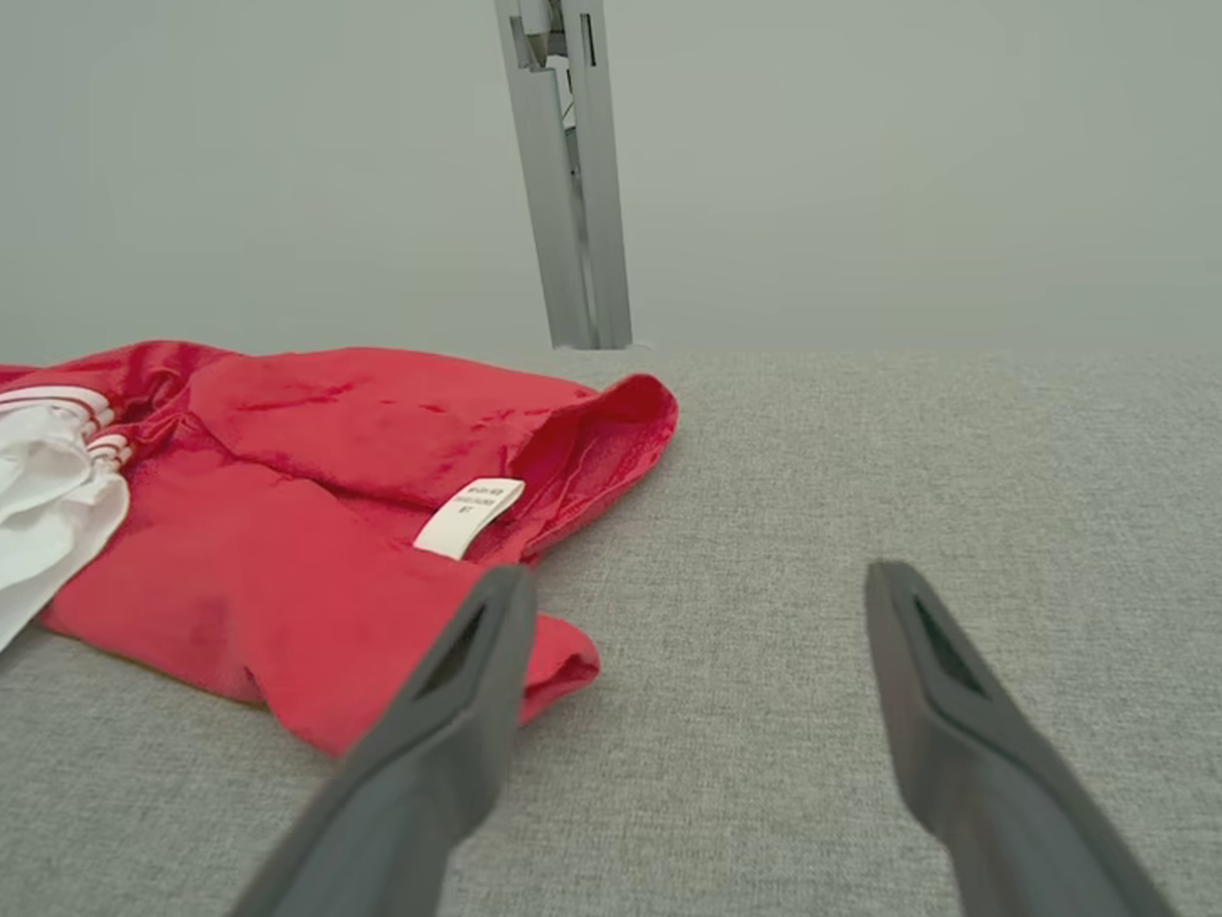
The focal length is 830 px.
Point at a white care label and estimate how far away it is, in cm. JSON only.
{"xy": [485, 496], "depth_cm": 25.6}
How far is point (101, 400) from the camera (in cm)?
33.3
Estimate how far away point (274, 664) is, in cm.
21.0
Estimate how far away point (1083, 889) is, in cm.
6.4
